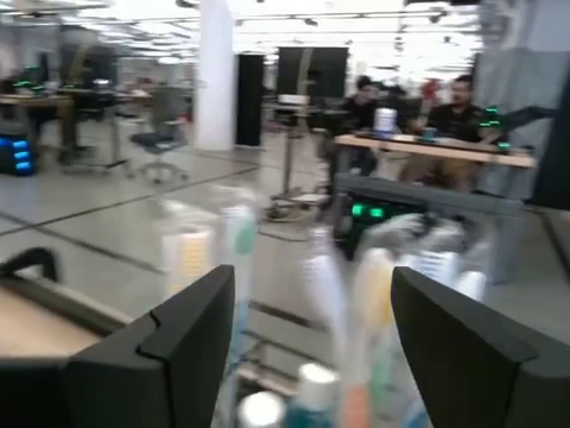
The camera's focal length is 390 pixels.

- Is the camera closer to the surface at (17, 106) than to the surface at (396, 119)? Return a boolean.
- false
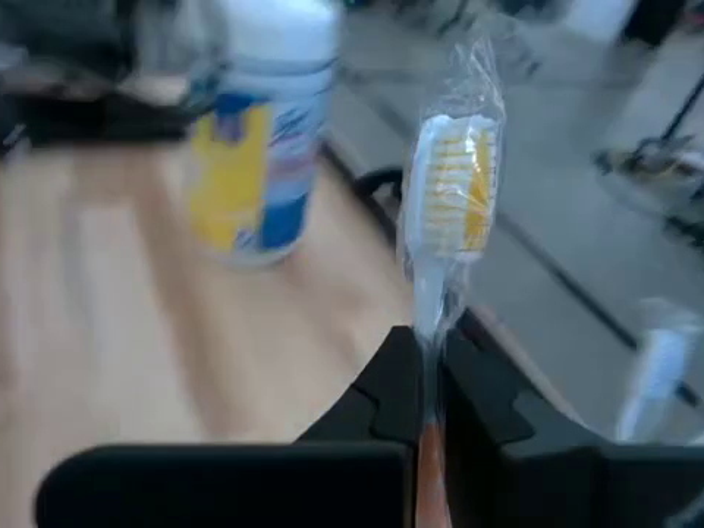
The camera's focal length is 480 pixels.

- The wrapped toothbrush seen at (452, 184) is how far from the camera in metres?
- 0.11 m
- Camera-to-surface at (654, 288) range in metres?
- 2.04 m
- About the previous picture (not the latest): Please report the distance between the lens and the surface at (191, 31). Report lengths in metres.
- 5.33 m
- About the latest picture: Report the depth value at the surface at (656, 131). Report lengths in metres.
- 3.57 m
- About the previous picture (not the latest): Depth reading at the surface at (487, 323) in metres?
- 0.07 m
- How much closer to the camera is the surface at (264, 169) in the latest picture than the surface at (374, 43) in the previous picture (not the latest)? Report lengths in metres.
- 4.42 m
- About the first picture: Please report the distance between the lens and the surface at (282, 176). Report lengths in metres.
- 4.81 m
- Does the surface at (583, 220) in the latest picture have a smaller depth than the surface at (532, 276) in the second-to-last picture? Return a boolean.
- true
